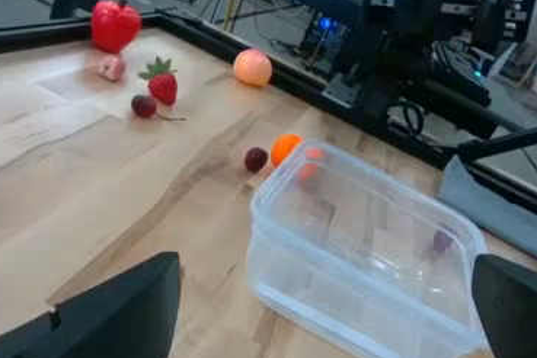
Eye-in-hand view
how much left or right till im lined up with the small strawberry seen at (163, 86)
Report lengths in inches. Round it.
Best guess: 5 in left.
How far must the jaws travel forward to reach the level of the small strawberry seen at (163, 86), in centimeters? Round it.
Around 33 cm to go.
